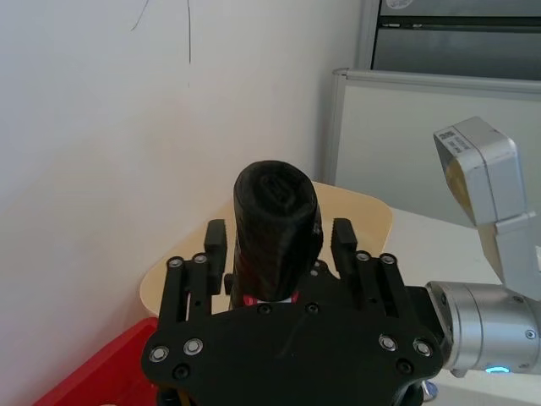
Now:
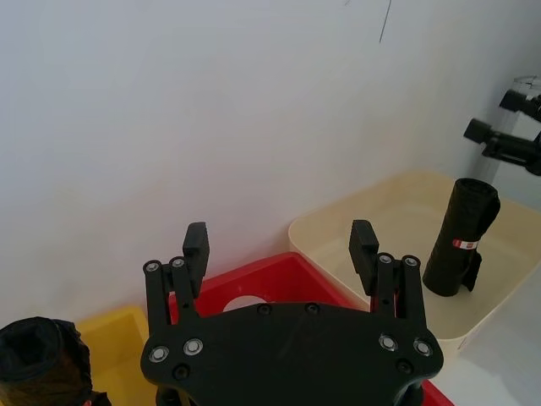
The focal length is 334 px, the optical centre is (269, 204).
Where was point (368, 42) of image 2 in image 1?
[177, 66]
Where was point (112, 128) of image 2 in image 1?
out of view
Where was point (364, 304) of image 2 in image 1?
hidden
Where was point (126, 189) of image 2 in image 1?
out of view
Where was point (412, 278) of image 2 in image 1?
on the gripper
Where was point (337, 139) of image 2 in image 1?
[171, 175]
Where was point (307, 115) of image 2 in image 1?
[123, 162]
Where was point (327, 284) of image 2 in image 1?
hidden
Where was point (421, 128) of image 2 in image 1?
[260, 136]
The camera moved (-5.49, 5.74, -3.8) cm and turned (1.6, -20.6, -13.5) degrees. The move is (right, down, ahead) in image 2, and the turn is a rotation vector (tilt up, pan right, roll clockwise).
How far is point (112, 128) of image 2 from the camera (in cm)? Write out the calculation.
In image 1: out of view, so can't triangulate
Depth ~ 27.7 cm
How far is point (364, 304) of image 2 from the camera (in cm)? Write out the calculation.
In image 1: hidden, so can't triangulate
Depth ~ 35.5 cm
